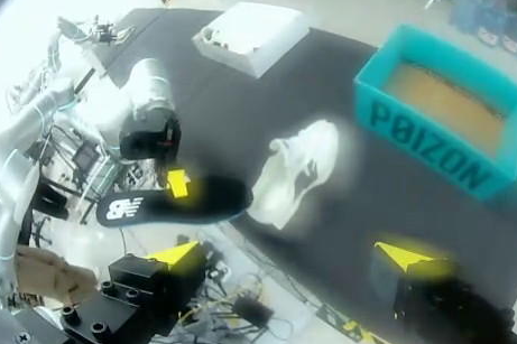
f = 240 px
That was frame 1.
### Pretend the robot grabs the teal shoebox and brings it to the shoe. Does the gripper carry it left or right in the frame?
left

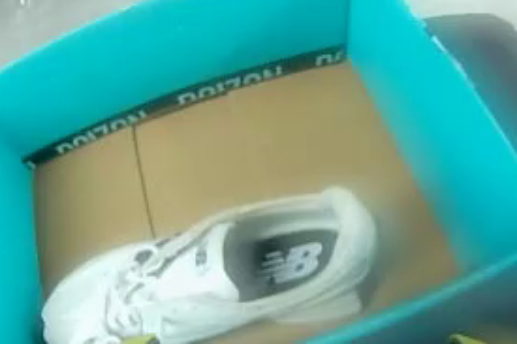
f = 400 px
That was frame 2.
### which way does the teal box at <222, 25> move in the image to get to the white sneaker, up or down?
down

